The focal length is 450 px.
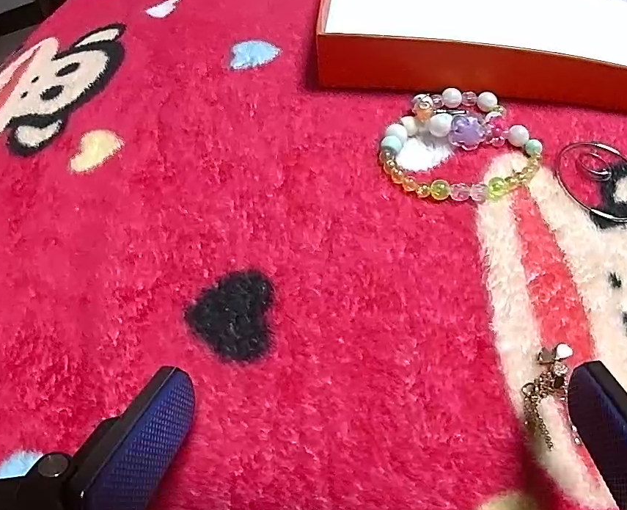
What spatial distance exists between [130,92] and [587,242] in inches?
9.55

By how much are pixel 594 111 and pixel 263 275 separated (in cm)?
18.9

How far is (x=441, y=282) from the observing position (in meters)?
0.15

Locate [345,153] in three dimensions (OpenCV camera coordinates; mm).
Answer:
(13, -43, 187)

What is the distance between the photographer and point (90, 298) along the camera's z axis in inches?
6.16

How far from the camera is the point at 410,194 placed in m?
0.17

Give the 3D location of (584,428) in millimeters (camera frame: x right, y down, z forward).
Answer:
(67, 46, 93)

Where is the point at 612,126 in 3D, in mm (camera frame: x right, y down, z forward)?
(154, -67, 190)

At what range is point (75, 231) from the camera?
17.6cm

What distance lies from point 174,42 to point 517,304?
0.25m

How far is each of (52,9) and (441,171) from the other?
2739 millimetres

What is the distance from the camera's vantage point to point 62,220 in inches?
7.09

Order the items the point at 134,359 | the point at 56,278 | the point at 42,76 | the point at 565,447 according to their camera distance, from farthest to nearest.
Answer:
the point at 42,76 > the point at 56,278 > the point at 134,359 > the point at 565,447

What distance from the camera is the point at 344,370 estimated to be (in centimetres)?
13.5

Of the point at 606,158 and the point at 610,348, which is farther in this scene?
the point at 606,158

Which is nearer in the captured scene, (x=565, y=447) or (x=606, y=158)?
(x=565, y=447)

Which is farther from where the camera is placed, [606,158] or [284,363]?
[606,158]

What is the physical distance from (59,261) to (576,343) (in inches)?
7.83

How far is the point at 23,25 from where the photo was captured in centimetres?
202.6

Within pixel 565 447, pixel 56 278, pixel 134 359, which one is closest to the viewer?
pixel 565 447

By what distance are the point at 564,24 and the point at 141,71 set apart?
0.931 feet

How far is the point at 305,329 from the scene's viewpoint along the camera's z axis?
143 mm

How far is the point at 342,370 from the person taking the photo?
0.14 metres
